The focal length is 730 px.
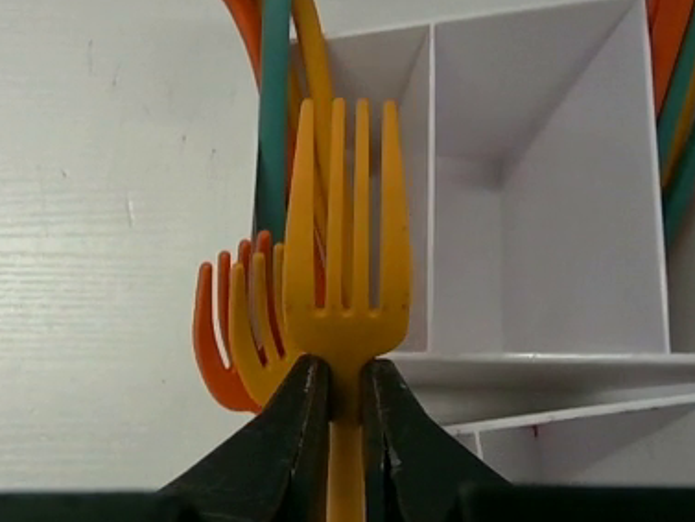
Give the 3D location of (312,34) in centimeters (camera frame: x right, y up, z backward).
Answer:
(-1.0, 6.3, -20.4)

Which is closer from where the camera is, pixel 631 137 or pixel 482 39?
pixel 631 137

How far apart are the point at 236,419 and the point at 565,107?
0.501 ft

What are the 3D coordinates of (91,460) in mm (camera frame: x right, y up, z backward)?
(-88, -68, -247)

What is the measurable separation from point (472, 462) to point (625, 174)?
12.2 cm

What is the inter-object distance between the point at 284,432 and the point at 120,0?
0.790ft

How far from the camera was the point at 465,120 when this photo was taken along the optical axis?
0.253m

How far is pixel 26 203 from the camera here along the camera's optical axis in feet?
0.867

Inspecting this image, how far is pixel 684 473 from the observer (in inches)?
6.86

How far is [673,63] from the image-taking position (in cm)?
18.7

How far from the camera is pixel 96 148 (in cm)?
27.3

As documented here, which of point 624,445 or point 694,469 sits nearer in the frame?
point 694,469

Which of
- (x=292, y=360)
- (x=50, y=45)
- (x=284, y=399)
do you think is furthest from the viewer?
(x=50, y=45)

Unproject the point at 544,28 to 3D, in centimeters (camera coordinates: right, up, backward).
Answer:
(5.4, 6.4, -20.0)

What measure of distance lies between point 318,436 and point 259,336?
47 millimetres

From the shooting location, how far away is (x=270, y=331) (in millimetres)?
156

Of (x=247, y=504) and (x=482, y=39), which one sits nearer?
(x=247, y=504)

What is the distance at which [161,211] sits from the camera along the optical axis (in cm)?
27.1

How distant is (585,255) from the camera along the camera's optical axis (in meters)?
0.207

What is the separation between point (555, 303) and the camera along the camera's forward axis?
22.6 centimetres

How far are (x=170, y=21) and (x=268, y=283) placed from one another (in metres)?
0.175

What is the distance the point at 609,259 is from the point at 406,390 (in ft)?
0.314

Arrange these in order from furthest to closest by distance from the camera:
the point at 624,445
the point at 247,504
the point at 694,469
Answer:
the point at 624,445, the point at 694,469, the point at 247,504
